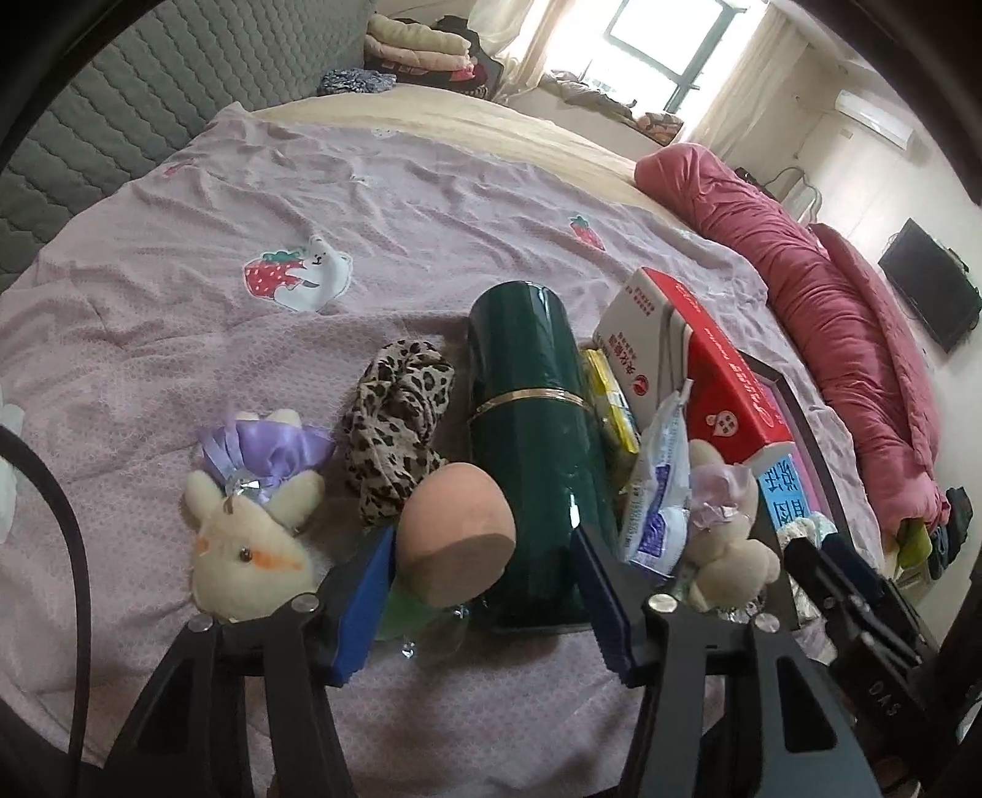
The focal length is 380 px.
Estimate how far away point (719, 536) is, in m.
0.176
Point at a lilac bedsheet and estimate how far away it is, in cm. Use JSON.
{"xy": [183, 367], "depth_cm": 15.8}
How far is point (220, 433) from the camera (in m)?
0.137
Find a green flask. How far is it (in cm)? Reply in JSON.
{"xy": [535, 441], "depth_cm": 15.6}
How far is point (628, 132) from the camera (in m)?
2.062
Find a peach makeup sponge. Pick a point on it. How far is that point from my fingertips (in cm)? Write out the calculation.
Where the fingertips would meet: at (485, 526), depth ≈ 13.1 cm
Peach makeup sponge: at (455, 536), depth ≈ 10.3 cm
Ahead = object depth - fingertip depth = 10.3 - 13.1 = -2.8 cm
Right of the fingertips ≈ -0.8 cm
Down from the fingertips ≈ -0.4 cm
Straight-line distance = √(ahead² + right² + down²) = √((-2.8)² + (-0.8)² + (-0.4)²) = 2.9 cm
